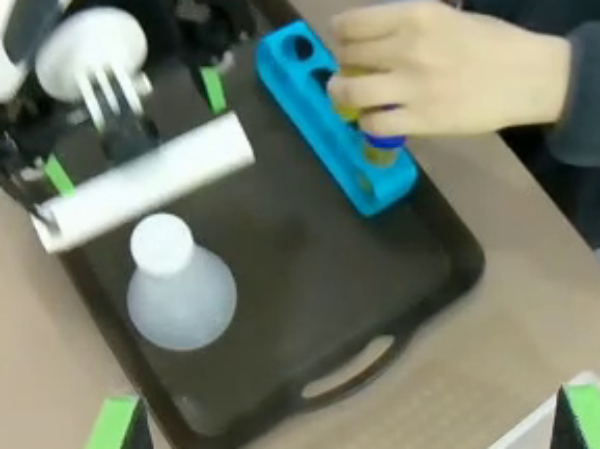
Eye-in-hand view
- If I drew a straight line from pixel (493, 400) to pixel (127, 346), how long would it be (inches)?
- 11.3 inches
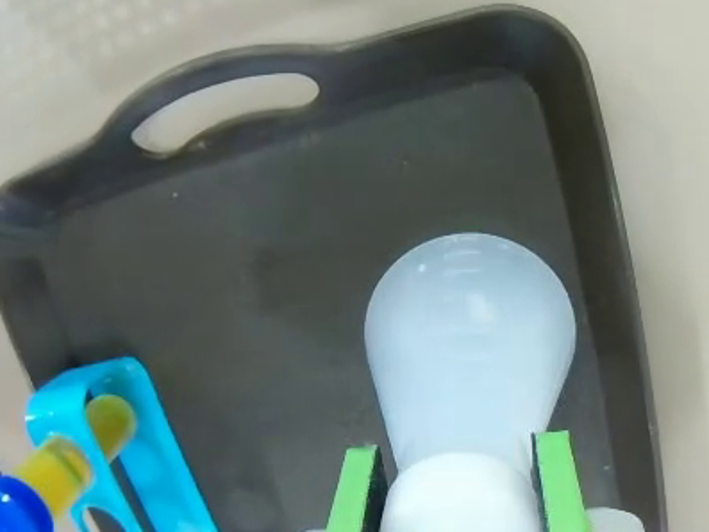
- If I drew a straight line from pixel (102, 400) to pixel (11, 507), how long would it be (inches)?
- 2.9 inches
